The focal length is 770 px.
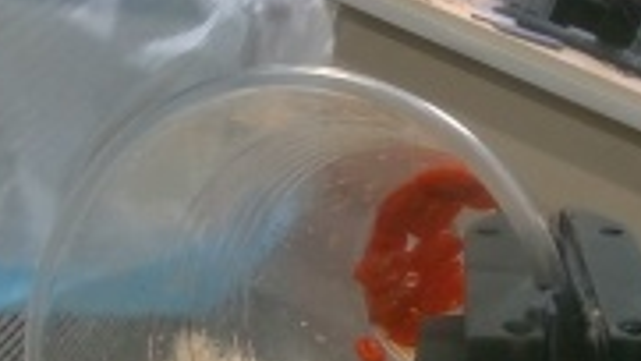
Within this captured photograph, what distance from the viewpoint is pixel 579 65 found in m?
1.390

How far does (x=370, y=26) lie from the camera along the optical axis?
1.576 meters

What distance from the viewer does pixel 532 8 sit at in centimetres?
180.9

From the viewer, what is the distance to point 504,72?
1466mm

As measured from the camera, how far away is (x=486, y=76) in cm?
149.2

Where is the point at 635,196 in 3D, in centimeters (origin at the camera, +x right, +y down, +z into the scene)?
(60.9, 2.9, 141.1)

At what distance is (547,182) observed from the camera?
1491 millimetres

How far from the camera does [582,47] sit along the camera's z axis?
156.0cm

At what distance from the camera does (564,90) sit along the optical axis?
139.9 centimetres

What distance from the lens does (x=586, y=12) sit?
175.8 cm
